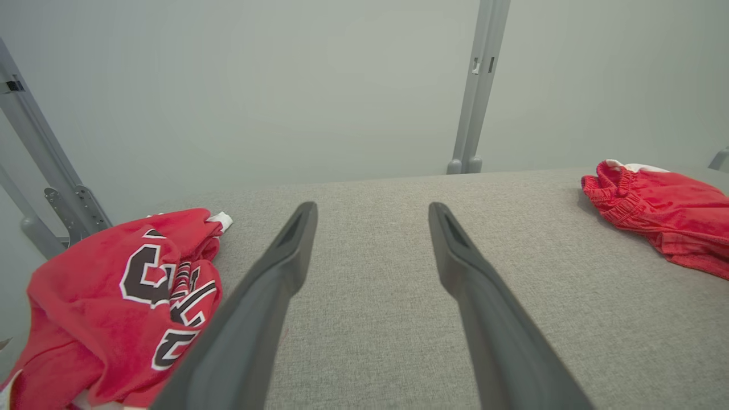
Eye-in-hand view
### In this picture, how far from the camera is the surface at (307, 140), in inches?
I'd estimate 27.2in.

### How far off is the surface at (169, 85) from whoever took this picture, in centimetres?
58.2cm from the camera.

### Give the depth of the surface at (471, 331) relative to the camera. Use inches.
The surface at (471, 331) sits about 2.8in away.

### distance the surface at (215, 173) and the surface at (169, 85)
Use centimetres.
Looks like 22.3cm.

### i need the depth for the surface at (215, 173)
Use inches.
The camera is 27.8in from the surface at (215, 173).

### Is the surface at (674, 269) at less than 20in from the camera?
yes

